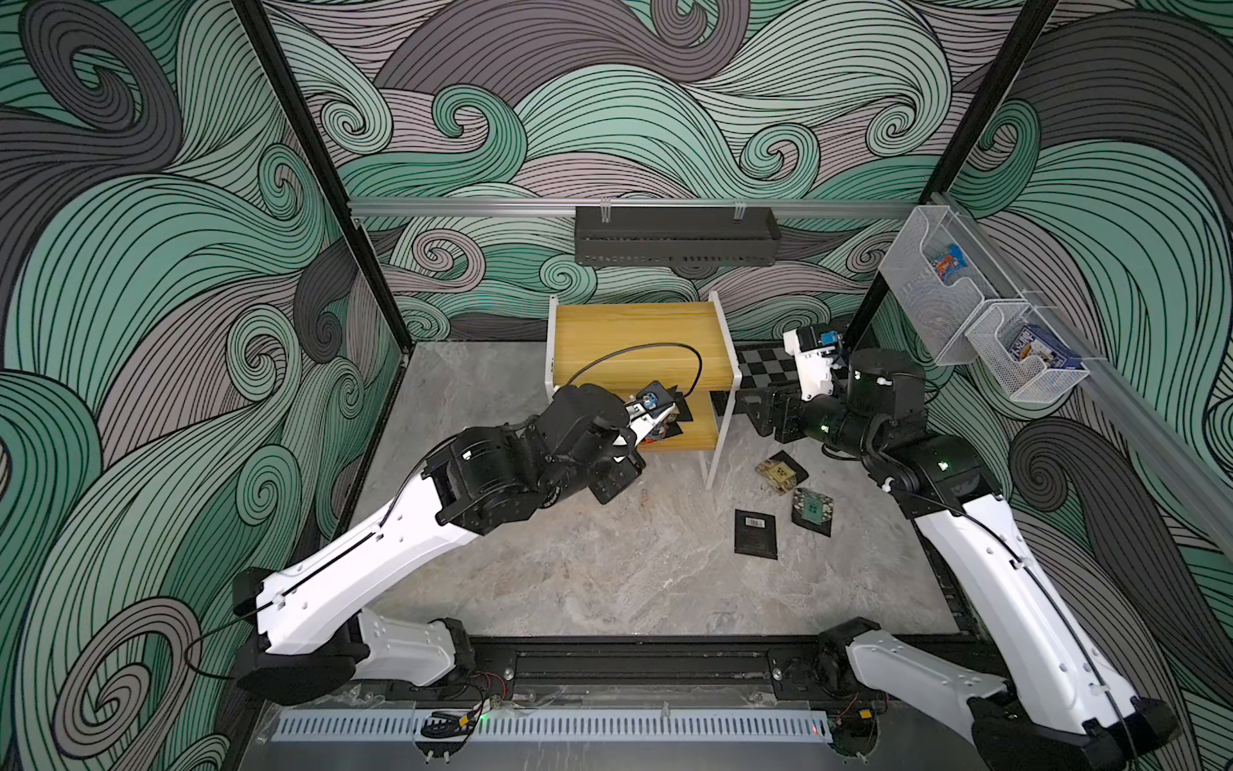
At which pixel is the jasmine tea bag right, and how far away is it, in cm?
(813, 511), 92.9 cm
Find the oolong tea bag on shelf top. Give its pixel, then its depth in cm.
(777, 475), 97.6 cm
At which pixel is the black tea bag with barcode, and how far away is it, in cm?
(755, 533), 90.4 cm
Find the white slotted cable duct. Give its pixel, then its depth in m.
(696, 723), 0.710 m
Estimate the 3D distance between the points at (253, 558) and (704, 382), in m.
0.764
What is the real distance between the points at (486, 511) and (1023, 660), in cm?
46.9
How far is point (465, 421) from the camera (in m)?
1.080
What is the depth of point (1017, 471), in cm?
77.5
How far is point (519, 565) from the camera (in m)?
0.867
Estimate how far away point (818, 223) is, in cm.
102.5
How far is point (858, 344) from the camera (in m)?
1.255
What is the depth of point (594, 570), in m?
0.860
